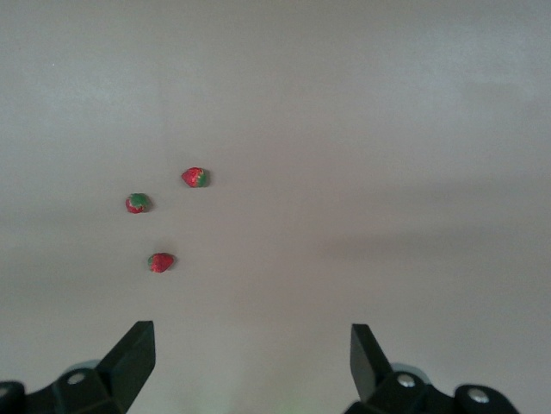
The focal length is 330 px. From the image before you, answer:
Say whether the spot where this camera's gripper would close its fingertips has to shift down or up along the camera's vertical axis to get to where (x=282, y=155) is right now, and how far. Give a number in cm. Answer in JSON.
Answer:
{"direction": "up", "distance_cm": 14.3}

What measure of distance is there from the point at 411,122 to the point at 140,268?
50.5 centimetres

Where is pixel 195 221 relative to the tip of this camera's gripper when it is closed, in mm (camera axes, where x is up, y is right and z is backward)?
(39, -124, -387)

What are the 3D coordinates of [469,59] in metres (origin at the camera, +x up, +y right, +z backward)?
(0.224, 0.289, -0.497)

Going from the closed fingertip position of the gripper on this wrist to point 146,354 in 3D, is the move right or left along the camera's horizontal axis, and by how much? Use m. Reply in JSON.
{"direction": "left", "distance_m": 0.046}

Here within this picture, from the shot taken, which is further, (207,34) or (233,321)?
(233,321)

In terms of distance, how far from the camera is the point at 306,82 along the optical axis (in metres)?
0.502

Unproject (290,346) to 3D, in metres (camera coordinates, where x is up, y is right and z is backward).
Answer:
(-0.252, 0.024, -0.608)

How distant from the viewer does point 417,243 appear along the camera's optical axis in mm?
564

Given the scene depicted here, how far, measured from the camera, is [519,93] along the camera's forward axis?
20.06 inches

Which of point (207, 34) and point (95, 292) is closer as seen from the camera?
point (207, 34)

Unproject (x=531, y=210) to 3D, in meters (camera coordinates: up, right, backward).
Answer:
(-0.004, 0.426, -0.553)

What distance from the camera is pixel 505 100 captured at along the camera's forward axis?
512 millimetres

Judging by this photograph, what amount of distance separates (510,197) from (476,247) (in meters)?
0.100

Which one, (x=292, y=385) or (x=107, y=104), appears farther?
(x=292, y=385)

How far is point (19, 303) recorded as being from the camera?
580 mm

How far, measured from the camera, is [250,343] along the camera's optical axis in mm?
605

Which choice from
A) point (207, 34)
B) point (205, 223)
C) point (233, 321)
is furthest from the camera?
point (233, 321)

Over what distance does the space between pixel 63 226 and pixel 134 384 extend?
51.8 cm

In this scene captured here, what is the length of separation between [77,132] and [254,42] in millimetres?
305

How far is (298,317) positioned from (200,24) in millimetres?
498

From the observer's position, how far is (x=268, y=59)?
1.618 ft

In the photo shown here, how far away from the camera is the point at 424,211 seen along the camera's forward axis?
55.1 centimetres

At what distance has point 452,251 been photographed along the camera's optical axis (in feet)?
1.864

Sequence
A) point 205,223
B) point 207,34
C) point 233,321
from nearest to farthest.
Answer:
point 207,34
point 205,223
point 233,321

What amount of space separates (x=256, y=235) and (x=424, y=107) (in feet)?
1.099

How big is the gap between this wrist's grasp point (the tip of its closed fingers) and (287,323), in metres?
0.457
